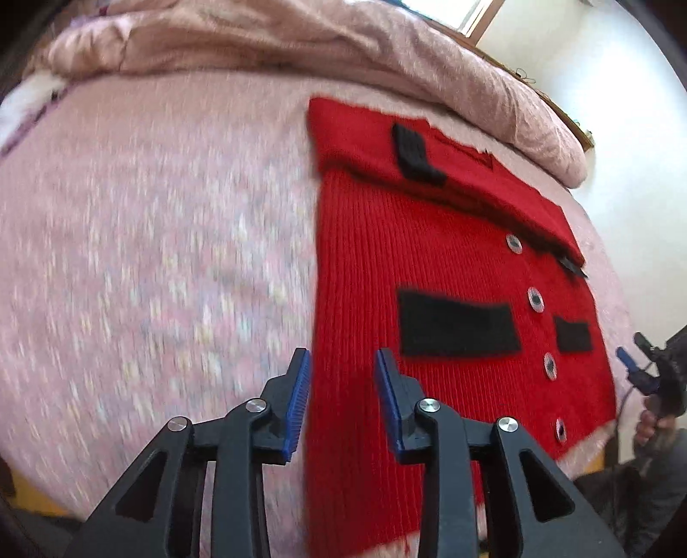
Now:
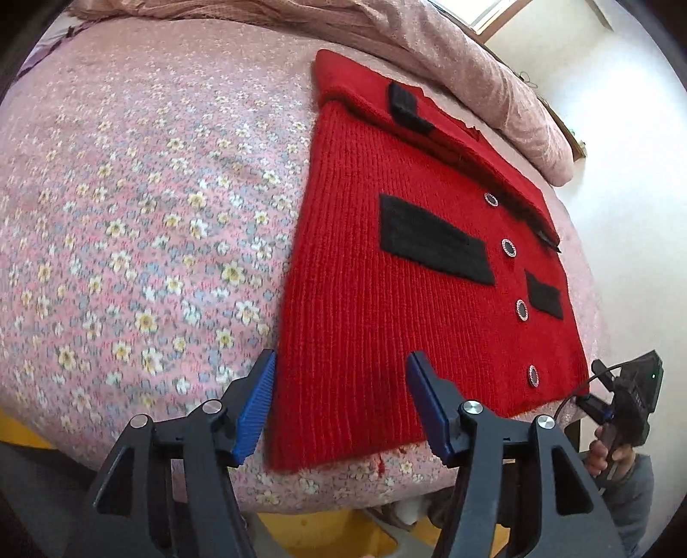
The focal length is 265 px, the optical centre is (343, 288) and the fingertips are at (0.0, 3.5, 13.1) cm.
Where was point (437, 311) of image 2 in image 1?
[463, 405]
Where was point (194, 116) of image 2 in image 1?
[183, 217]
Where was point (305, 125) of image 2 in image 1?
[306, 205]
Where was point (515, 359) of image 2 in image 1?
[542, 422]
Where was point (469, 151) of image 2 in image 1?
[488, 196]
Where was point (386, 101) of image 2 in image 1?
[392, 151]
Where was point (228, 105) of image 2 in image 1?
[219, 194]
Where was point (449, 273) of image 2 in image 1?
[474, 356]
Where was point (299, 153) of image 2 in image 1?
[304, 249]
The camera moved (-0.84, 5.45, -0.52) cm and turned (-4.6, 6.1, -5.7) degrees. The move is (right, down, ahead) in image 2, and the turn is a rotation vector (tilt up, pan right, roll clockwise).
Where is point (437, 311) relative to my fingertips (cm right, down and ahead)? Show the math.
Match in image 1: (463, 405)
Lens distortion: too large to triangulate
Depth by eye ≈ 16.4 cm
Right of the camera ≈ 6.1 cm
Down from the camera ≈ 1.5 cm
Offset = (right, down, depth) - fingertips = (6.1, 1.5, 16.4) - (0.0, 3.5, 13.1) = (6.1, -2.0, 3.3) cm
If I closed now, would that point be between the fingertips? no
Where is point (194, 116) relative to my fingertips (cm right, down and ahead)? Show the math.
Match in image 1: (183, 217)
Lens distortion: too large to triangulate
Depth by eye ≈ 14.0 cm
Right of the camera ≈ -11.0 cm
Down from the camera ≈ -12.7 cm
Offset = (right, down, depth) - fingertips = (-11.0, -12.7, 14.0) - (0.0, 3.5, 13.1) = (-11.0, -16.2, 0.9) cm
If I closed now, would that point be between the fingertips? no
